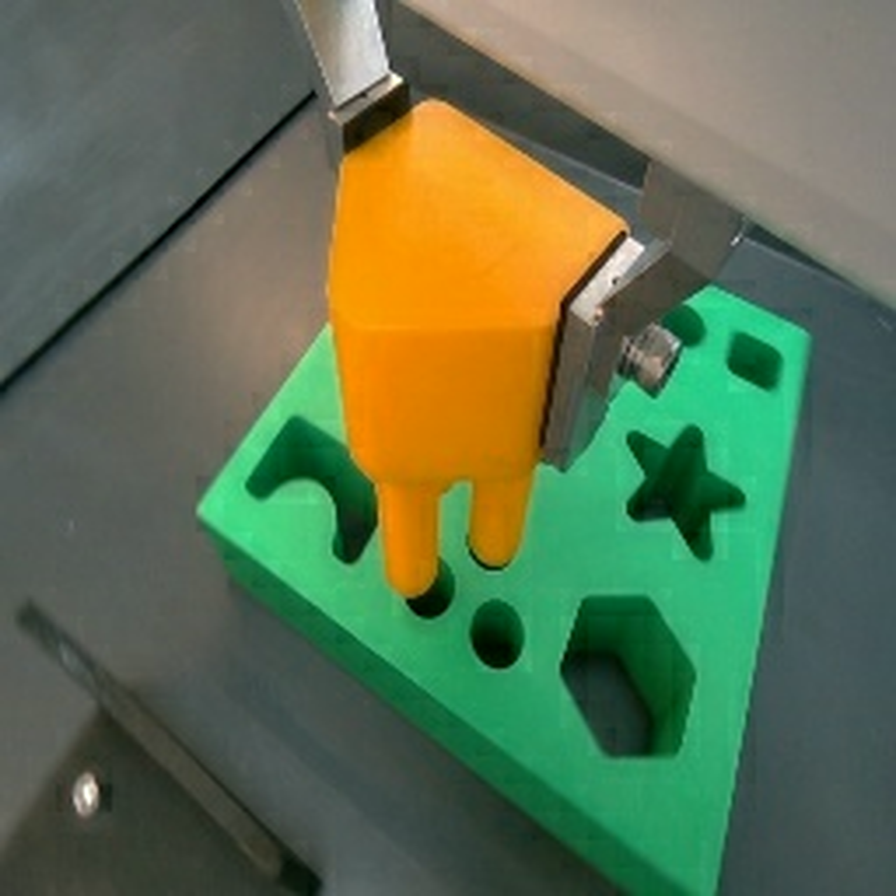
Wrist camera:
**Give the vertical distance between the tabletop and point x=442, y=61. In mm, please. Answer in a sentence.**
Measured up from the tabletop, point x=442, y=61 is at 22 mm.

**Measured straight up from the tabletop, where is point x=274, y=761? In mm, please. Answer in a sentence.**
Relative to the tabletop, the height of point x=274, y=761 is 0 mm.

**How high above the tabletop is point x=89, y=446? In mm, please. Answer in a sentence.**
Relative to the tabletop, the height of point x=89, y=446 is 0 mm.

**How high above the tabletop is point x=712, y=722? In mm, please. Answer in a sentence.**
Point x=712, y=722 is 50 mm above the tabletop.

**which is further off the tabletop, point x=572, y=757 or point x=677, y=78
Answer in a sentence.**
Of point x=572, y=757 and point x=677, y=78, point x=677, y=78 is higher.

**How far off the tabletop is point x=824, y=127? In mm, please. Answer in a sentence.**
Point x=824, y=127 is 230 mm above the tabletop.

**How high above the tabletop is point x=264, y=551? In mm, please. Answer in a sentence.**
Measured up from the tabletop, point x=264, y=551 is at 49 mm.

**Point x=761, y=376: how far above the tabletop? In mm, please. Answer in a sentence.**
Relative to the tabletop, the height of point x=761, y=376 is 34 mm.

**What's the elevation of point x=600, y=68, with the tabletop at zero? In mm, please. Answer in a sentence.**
Point x=600, y=68 is 226 mm above the tabletop.

